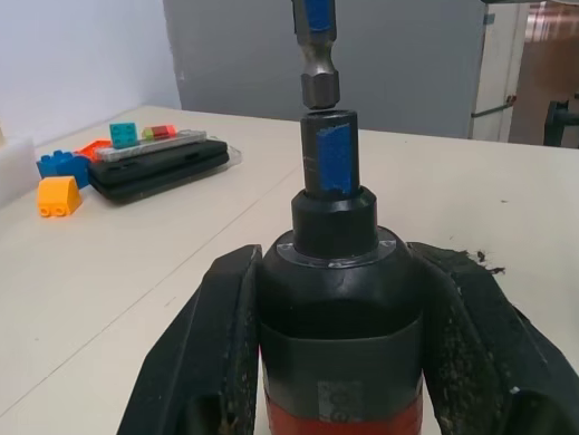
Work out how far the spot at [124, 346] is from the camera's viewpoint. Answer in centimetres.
28.3 cm.
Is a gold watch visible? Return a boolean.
False
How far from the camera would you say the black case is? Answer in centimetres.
49.4 cm.
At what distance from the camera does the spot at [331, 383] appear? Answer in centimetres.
7.8 cm.
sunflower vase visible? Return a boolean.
False
